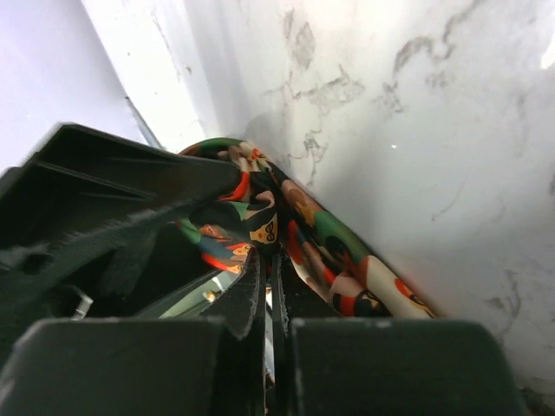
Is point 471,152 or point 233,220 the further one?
point 233,220

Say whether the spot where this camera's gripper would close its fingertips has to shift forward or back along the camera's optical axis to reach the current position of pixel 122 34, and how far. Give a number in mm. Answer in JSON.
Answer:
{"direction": "forward", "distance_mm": 179}

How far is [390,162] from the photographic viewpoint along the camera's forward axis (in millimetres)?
73

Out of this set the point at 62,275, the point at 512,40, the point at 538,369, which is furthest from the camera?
the point at 62,275

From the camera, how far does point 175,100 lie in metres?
0.258

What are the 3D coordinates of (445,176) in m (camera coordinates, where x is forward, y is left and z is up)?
(0.062, -0.031, 0.006)

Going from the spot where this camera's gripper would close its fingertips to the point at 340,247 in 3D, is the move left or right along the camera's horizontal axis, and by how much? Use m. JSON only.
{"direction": "right", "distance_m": 0.022}

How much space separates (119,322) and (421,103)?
0.186ft

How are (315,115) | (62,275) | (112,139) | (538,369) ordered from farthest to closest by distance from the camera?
(112,139) → (62,275) → (315,115) → (538,369)

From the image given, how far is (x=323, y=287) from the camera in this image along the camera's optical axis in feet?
0.368

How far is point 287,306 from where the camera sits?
8.4 centimetres

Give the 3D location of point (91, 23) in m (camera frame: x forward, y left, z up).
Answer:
(0.631, 0.347, 0.348)

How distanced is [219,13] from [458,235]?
10.1 cm

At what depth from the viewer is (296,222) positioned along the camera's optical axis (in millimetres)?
130

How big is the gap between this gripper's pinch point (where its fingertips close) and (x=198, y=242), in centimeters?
3.5

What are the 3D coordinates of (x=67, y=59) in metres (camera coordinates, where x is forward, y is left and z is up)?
(0.645, 0.401, 0.288)

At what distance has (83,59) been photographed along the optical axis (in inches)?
25.91

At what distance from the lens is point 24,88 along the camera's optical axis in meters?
0.638

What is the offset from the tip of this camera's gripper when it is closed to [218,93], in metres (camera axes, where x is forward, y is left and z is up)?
(0.005, 0.024, 0.074)

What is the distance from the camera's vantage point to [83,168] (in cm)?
14.3

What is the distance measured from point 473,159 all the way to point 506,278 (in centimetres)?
2.4

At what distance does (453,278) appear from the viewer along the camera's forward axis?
7.3cm

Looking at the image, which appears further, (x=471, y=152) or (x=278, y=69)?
(x=278, y=69)

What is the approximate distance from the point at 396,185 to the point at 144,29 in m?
0.227

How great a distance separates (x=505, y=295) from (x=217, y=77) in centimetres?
13.1
